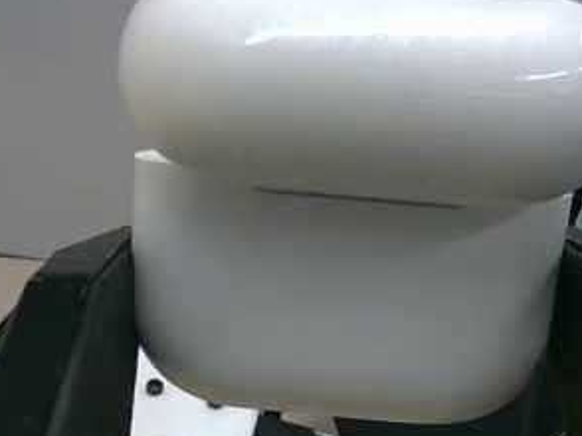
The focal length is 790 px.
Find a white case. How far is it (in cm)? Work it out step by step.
Pixel: (351, 213)
Edges: (135, 178), (567, 216)
Size in the image = sqrt((567 - 135)^2 + (216 - 178)^2) = 434 px
True size ≈ 4.8 cm
Depth = focal length * true size / size in the image = 790 * 4.8 / 434 = 8.7 cm
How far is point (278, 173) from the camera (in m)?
0.08
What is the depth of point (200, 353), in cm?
9.1
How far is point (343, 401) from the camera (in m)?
0.09
